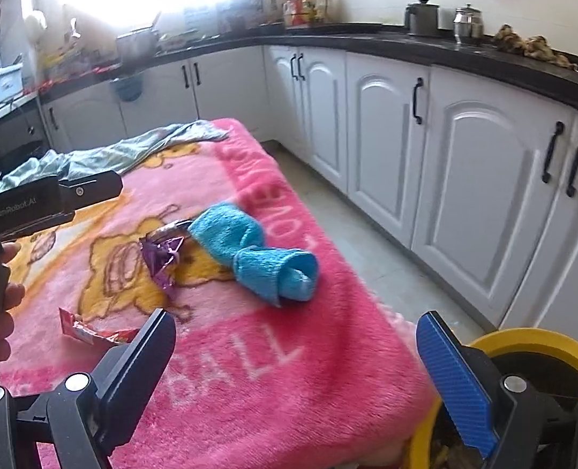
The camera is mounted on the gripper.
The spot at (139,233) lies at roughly 16.4 inches from the camera.
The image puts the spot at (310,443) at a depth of 7.5 inches.
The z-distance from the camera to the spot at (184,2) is 66.3 inches.
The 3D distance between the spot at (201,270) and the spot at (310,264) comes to 4.9 inches.
